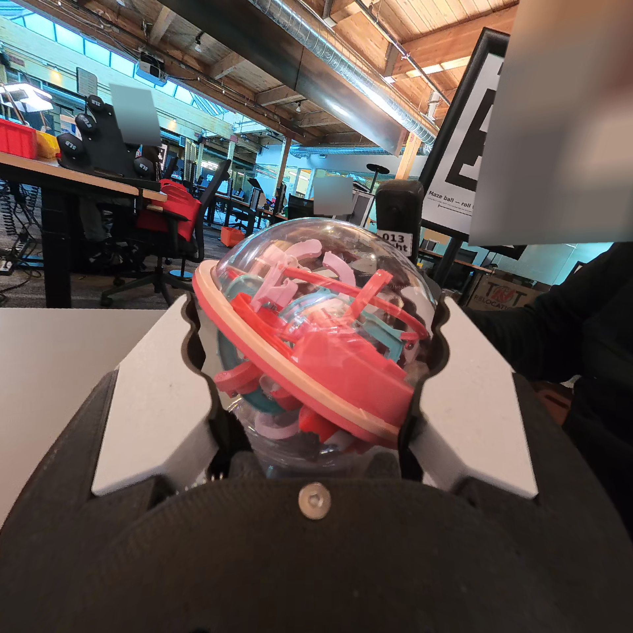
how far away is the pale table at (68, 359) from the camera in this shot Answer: 8.9in
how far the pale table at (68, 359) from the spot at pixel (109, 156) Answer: 53.5in
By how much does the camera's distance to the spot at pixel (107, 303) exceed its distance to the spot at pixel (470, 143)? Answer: 45.5in
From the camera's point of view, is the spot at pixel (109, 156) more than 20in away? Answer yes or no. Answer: Yes
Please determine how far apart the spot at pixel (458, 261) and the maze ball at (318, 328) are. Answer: 154.2in
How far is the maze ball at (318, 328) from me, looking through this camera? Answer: 4.0in
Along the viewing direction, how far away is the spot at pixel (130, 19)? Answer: 195.8in
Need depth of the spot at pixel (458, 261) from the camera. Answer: 136.9in
